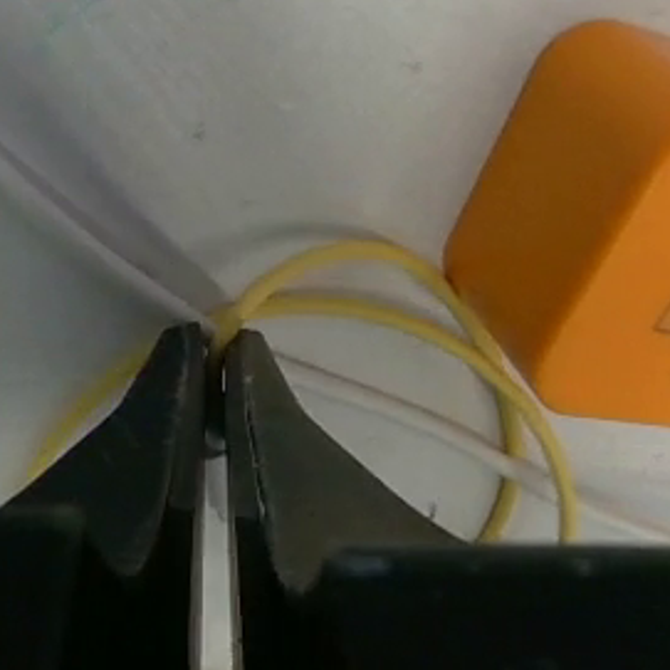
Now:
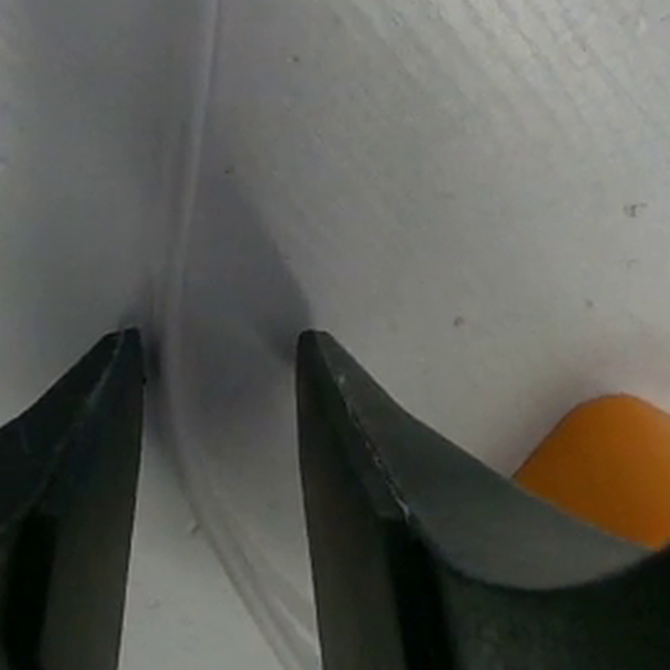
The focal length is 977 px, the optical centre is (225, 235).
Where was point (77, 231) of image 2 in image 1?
out of view
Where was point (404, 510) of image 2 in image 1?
on the gripper
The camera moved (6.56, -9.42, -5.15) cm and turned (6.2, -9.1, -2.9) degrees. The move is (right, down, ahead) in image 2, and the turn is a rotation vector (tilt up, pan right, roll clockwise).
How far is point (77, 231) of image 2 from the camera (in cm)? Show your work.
In image 1: out of view, so can't triangulate
Estimated depth ≈ 13.9 cm
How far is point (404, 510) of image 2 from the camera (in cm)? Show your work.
In image 1: it moves with the camera, so can't triangulate
Estimated depth ≈ 8.0 cm
